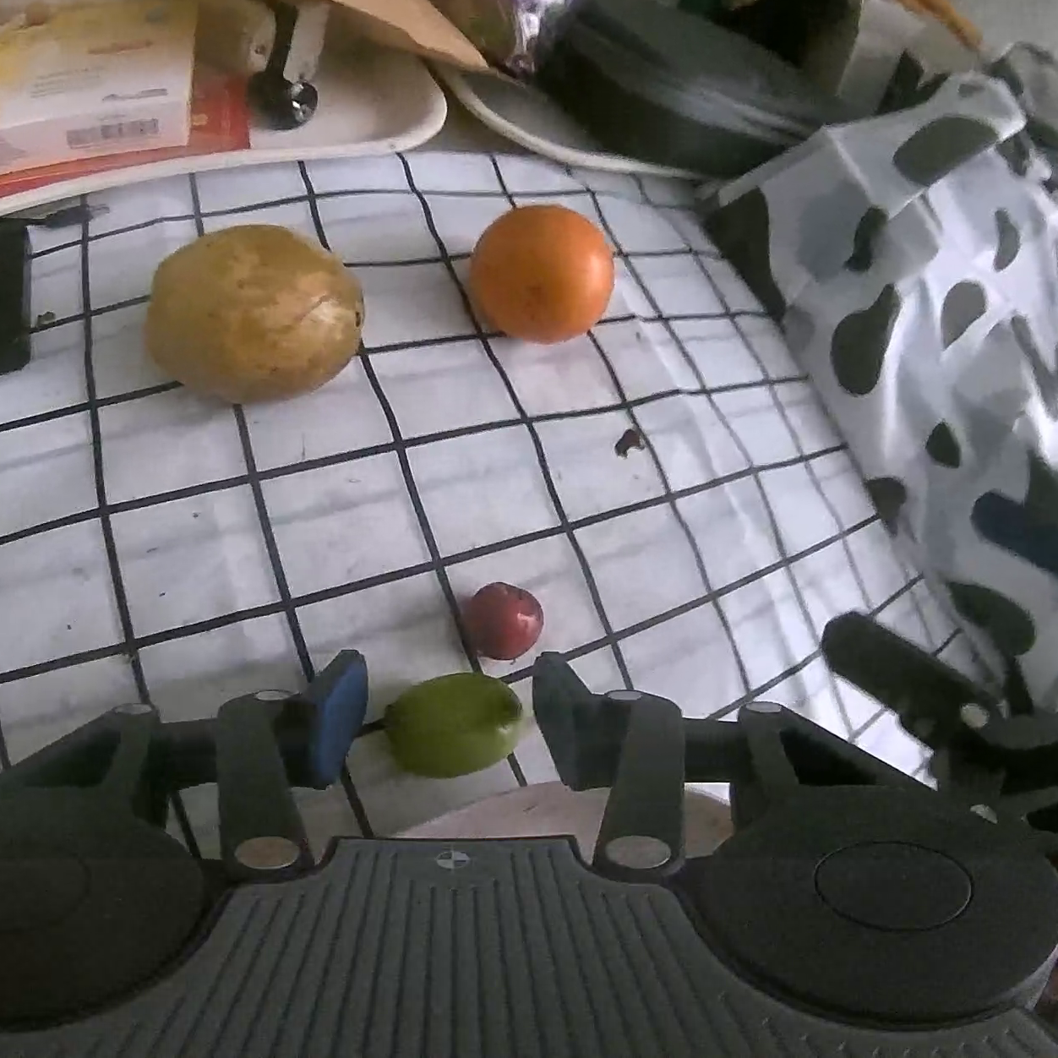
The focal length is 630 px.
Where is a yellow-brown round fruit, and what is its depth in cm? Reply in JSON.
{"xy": [255, 311], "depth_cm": 15.2}
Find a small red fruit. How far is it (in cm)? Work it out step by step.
Pixel: (503, 621)
Opposite edges: (469, 645), (535, 597)
Apparent span = sqrt((535 - 469)^2 + (645 - 597)^2) = 82 px
True span ≈ 2.3 cm
Depth = focal length * true span / apparent span = 630 * 2.3 / 82 = 17.7 cm
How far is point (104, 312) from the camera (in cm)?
18.6
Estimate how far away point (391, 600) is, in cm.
18.2
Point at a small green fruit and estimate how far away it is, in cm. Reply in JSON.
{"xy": [454, 725], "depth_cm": 15.1}
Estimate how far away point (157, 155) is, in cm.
20.8
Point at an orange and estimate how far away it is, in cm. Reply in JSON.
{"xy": [542, 273], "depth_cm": 19.7}
